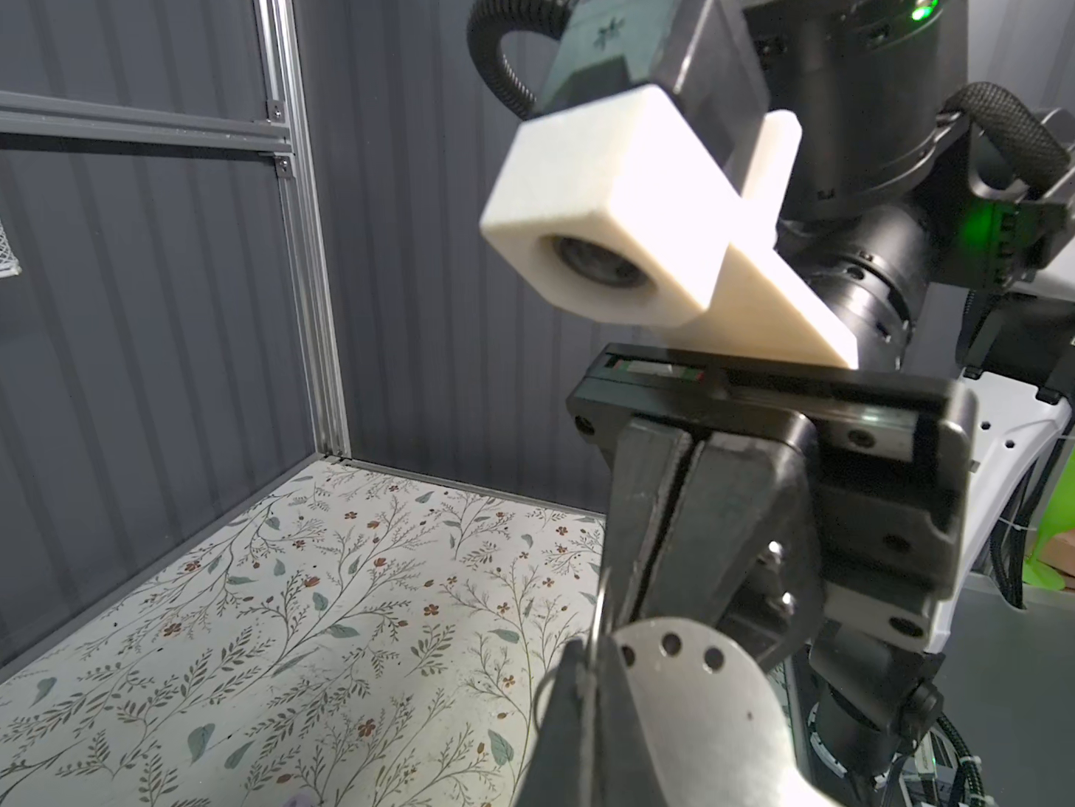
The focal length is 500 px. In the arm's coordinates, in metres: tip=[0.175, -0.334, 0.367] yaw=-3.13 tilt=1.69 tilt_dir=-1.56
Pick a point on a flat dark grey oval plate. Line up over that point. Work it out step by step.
Flat dark grey oval plate: at (691, 706)
Where the gripper would land: (587, 662)
Error right in the image ≈ 0.020 m
Error up in the image ≈ -0.003 m
Image right, in the arm's axes = (cos(yaw), sin(yaw)) = (cos(-3.13), sin(-3.13)) = (-1.000, -0.012)
Image up, in the arm's axes = (-sin(yaw), cos(yaw)) = (0.012, -1.000)
Move = error right · image right + error up · image up = 0.020 · (-1.000, -0.012) + (-0.003) · (0.012, -1.000) = (-0.020, 0.003) m
New position = tip + move = (0.175, -0.334) + (-0.020, 0.003) = (0.155, -0.331) m
Distance to move = √((-0.020)² + 0.003²) = 0.02022 m
Lined up before the move (within 0.02 m)? 0.02022 ≥ 0.02, so no
